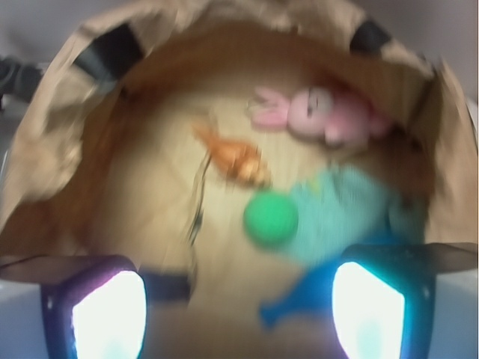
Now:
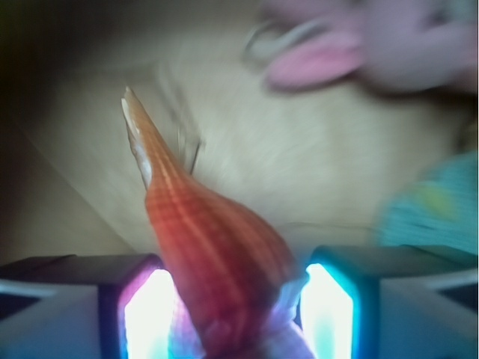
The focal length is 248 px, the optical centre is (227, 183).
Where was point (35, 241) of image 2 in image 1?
[131, 168]
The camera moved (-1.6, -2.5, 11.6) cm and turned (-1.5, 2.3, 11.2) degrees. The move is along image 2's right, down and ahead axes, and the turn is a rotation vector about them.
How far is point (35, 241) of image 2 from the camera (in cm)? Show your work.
Same point in image 1: (131, 168)
Lens distortion: too large to triangulate
Depth ≈ 9.5 cm
